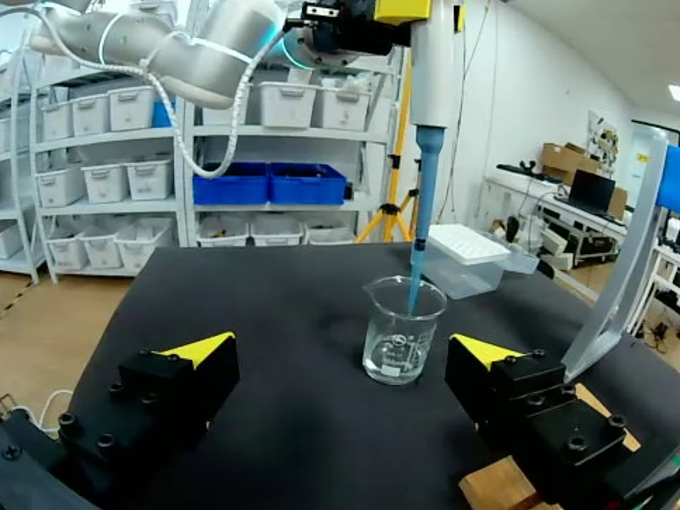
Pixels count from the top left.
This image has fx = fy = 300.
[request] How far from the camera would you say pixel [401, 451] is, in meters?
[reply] 0.183 meters
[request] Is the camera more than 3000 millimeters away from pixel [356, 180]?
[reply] nope
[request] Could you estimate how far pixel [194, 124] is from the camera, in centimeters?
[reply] 134.1 centimeters
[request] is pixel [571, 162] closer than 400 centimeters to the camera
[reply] yep
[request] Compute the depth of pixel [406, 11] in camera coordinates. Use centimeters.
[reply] 13.7 centimeters
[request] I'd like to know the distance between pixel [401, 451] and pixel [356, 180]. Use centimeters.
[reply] 213.9 centimeters
